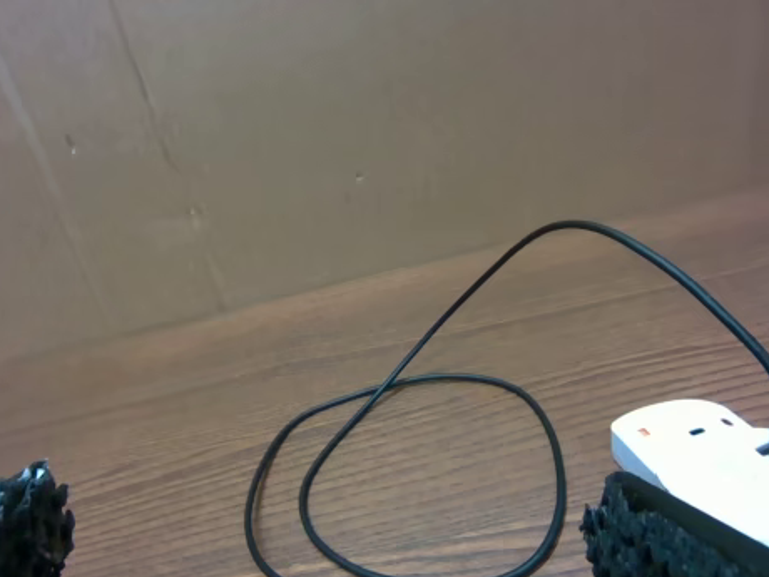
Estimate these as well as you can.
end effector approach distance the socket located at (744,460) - 10.9 cm
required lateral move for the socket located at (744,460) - right
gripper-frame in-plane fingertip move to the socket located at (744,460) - 17.2 cm to the right, then 8.6 cm down
